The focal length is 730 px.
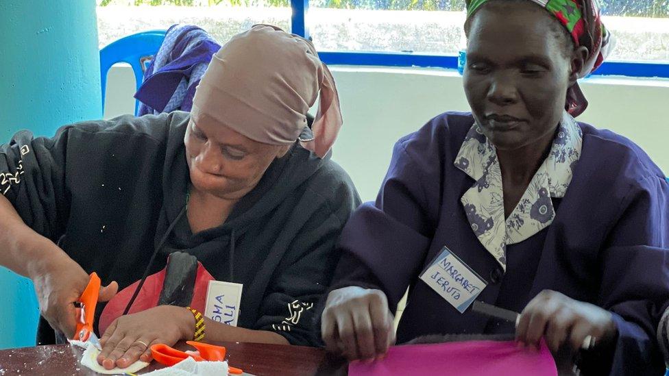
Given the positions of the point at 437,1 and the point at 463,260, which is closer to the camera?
the point at 463,260

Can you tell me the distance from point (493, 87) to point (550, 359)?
1.61 ft

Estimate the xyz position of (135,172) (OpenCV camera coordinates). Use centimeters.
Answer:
(-45, -4, 164)

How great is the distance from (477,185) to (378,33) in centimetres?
221

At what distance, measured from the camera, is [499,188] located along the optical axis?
1459mm

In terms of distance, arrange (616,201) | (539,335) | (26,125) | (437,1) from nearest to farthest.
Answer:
1. (539,335)
2. (616,201)
3. (26,125)
4. (437,1)

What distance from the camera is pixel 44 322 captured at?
1.66m

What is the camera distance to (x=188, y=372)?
1105mm

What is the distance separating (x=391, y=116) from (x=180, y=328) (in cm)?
218

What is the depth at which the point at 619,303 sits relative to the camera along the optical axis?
49.8 inches

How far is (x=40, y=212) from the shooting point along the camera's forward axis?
5.15 ft

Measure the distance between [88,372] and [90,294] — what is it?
21 centimetres

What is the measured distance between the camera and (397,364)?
117cm

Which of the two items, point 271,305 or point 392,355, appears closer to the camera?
point 392,355

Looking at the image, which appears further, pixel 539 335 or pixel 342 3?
pixel 342 3

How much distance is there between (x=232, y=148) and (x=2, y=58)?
0.95 m

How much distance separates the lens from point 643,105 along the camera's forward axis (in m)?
2.99

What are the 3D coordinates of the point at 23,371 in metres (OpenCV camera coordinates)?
(-0.47, 0.28, 1.12)

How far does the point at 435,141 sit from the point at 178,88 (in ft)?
3.32

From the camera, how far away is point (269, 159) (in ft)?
5.17

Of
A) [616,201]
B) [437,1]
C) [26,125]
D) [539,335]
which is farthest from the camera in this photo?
[437,1]

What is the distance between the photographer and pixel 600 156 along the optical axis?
4.60 ft

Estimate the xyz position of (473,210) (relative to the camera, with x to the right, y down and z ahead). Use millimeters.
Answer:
(274, 45, 1450)
